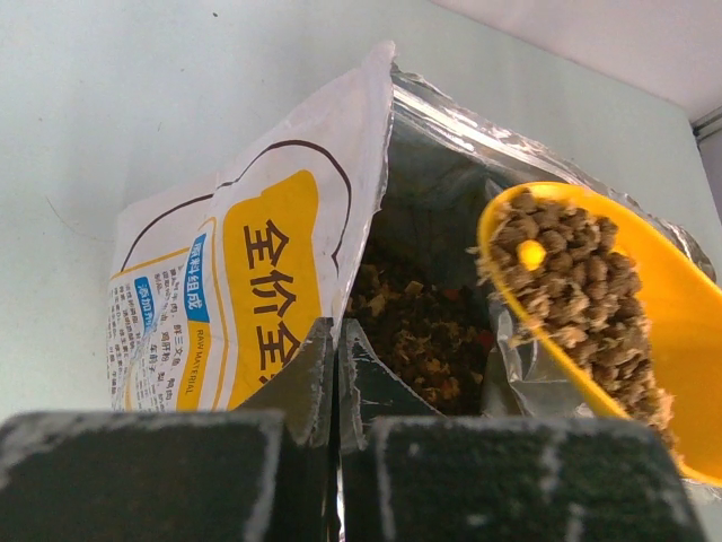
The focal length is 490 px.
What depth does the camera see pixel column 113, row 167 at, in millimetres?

Looks like 379mm.

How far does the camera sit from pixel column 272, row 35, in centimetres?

I'd estimate 49.7cm.

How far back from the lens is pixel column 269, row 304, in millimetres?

Somewhere near 155mm.

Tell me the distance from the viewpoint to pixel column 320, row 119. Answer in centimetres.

About 15.3cm from the camera.

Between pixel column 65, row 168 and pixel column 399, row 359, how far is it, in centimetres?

Approximately 29.0cm.

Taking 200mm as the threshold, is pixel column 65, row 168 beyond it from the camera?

yes

